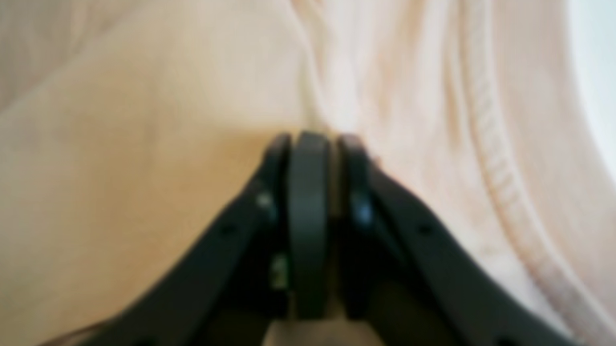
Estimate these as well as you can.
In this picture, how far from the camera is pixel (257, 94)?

~0.146 meters

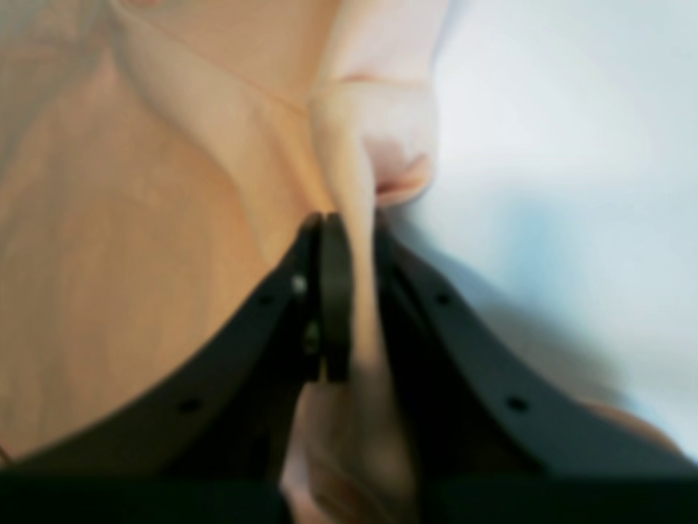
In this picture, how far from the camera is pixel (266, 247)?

~0.146 meters

